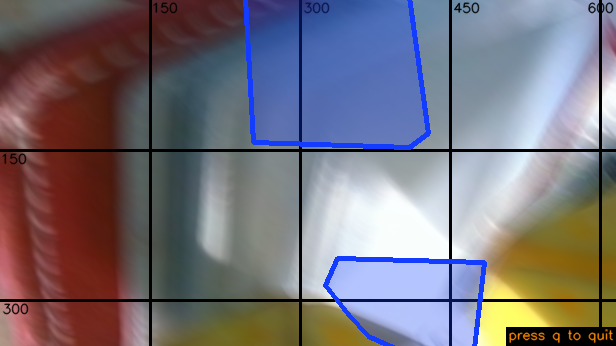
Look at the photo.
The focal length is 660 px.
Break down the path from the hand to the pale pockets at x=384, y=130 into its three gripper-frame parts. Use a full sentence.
Your fingertips get to the pale pockets at x=384, y=130 if you move the hand 1.3 cm to the right, 2.4 cm up and 1.7 cm forward.
